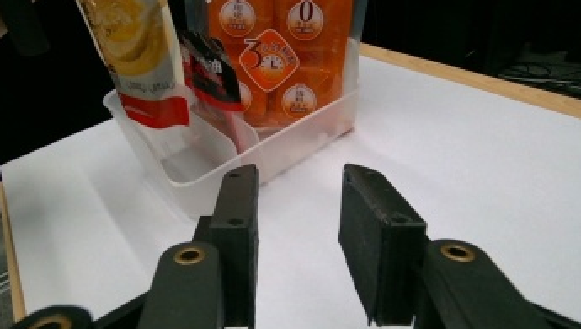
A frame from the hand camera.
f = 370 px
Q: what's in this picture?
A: A black two-finger gripper over a white tabletop, with a clear plastic bin of packaged goods behind it.
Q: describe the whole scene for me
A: A white work surface with a light wood edge fills most of the view, and the background is dark. A translucent plastic bin near the top holds some colourful packages, including a big orange one. Two black gripper fingers reach in from the bottom with an open gap between them.
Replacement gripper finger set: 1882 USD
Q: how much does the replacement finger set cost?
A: The replacement finger set costs 1882 USD.
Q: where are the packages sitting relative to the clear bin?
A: The packages are in the clear bin.
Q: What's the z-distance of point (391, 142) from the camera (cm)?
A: approx. 38.7 centimetres
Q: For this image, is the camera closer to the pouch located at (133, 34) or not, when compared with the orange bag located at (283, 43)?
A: yes
